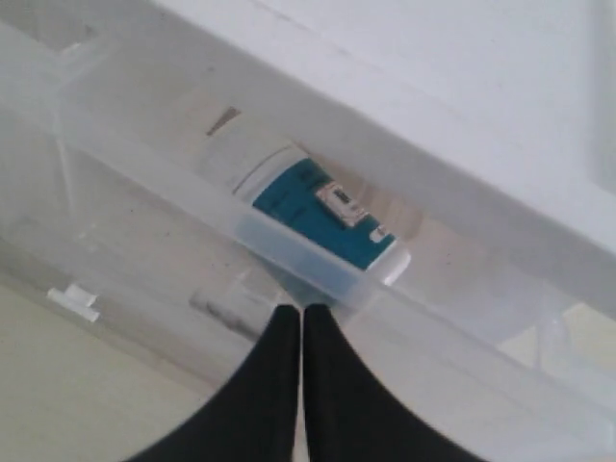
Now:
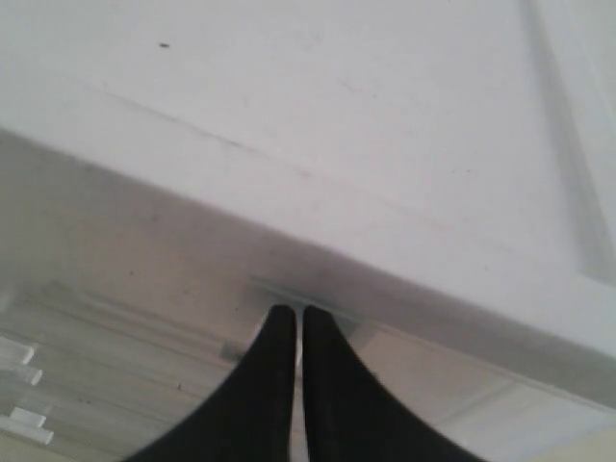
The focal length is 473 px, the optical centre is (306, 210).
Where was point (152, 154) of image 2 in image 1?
[251, 28]
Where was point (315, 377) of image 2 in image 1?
on the gripper
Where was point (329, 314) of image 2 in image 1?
on the gripper
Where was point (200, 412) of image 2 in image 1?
on the gripper
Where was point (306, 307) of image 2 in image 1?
on the gripper
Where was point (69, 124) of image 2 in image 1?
out of view
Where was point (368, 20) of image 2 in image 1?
out of view
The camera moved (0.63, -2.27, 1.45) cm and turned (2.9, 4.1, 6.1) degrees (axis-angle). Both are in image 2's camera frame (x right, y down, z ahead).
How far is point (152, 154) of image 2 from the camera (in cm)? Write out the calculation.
In image 1: (251, 28)
Lens distortion: small
Corrected for the turn = (251, 28) rotated by (-2.9, -4.1, -6.1) degrees = (200, 61)
Shift in y = 61 − 154 = -93 px
Pixels from centre = 61 − 210 = -149 px
Depth = (focal length × move down − pixels from centre × move ahead) ÷ shift = (473 × (-2.27) − (-149) × 1.45) ÷ (-93) = (-1073.71 − (-216.05)) ÷ (-93) = -857.66 ÷ (-93) = 9.2 cm
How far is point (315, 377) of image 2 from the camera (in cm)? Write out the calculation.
In image 1: it moves with the camera, so can't triangulate
Estimated depth ≈ 8.4 cm
